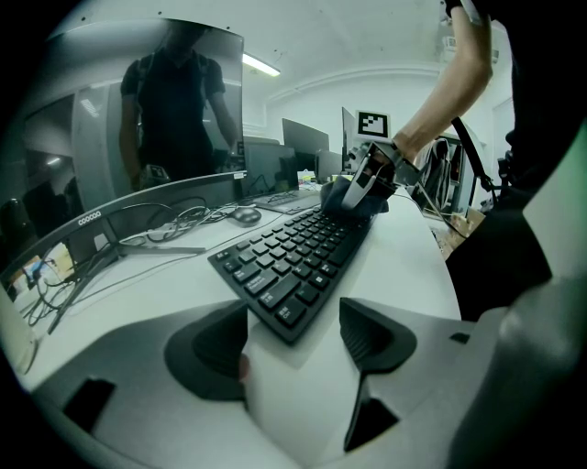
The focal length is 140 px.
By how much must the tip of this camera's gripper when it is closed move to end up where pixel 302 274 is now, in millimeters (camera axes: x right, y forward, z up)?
(-1, 19, 14)

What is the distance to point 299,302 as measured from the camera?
10.3cm

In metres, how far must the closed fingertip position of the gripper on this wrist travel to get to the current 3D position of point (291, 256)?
0.05

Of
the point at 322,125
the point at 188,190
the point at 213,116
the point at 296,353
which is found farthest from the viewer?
the point at 322,125

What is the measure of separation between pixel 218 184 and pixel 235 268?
0.38 m

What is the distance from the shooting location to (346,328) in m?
0.08

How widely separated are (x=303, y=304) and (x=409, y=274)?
150 mm

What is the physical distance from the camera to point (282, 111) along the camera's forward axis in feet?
8.80

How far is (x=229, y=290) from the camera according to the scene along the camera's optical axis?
0.451 feet

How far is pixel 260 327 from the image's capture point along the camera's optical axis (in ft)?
0.33

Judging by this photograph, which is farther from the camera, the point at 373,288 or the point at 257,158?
the point at 257,158

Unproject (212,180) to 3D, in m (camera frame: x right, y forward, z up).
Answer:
(-0.162, 0.239, 0.103)

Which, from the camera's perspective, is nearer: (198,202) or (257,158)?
(198,202)

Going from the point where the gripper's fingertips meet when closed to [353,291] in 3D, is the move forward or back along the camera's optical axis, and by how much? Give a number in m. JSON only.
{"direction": "forward", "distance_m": 0.022}

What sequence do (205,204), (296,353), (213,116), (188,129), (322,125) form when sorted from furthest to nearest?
(322,125) → (205,204) → (213,116) → (188,129) → (296,353)

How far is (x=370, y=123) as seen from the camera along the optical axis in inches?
7.08

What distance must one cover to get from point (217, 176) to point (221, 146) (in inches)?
2.62

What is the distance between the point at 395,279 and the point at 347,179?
195 mm

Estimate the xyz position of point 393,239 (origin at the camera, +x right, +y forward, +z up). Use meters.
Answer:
(0.183, 0.227, -0.012)

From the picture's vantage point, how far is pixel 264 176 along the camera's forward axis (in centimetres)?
52.7

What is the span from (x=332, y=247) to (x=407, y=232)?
0.712 feet

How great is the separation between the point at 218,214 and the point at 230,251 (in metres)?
0.28

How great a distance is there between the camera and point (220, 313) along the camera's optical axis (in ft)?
0.20

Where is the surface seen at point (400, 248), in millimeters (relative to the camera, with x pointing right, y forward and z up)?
(178, 200, -26)

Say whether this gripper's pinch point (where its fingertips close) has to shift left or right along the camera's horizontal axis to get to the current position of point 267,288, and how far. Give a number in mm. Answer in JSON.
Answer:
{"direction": "left", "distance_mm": 32}

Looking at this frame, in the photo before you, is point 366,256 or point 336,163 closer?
point 366,256

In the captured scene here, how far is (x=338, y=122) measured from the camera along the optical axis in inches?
88.84
